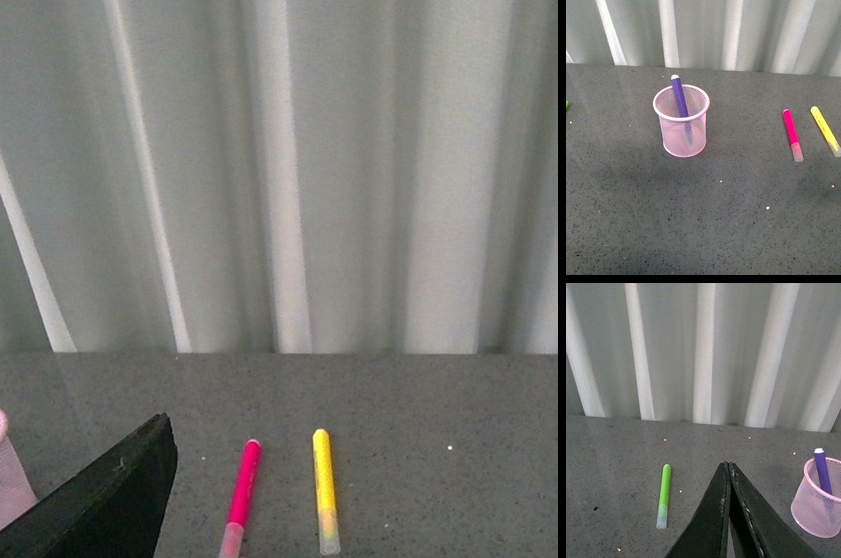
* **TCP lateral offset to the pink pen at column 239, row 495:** Left by 9.2 cm.
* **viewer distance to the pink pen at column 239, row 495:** 44.3 cm.
